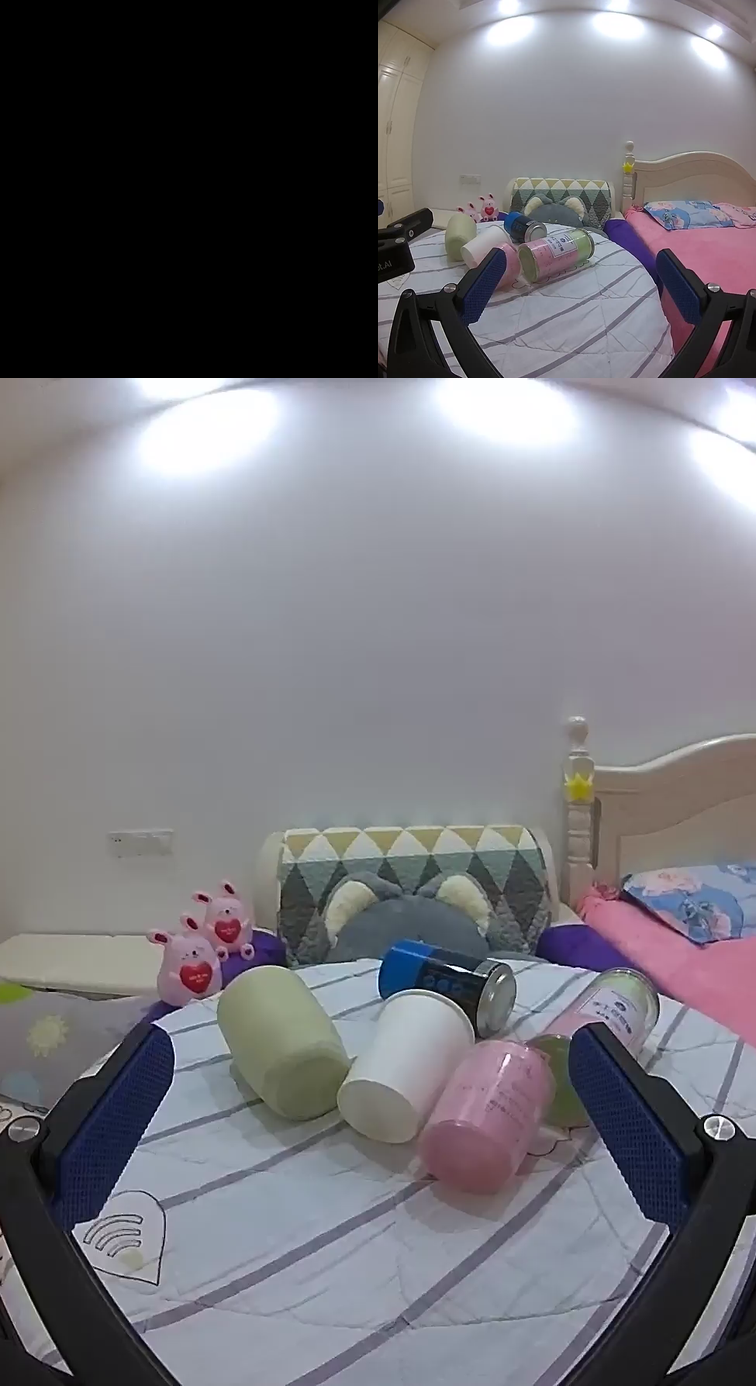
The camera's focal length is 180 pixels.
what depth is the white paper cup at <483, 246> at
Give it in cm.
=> 28.0
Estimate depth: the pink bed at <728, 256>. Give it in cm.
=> 49.6
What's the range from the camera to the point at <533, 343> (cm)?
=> 13.8
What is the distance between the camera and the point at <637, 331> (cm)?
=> 14.8
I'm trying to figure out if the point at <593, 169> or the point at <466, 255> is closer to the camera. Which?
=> point at <466, 255>
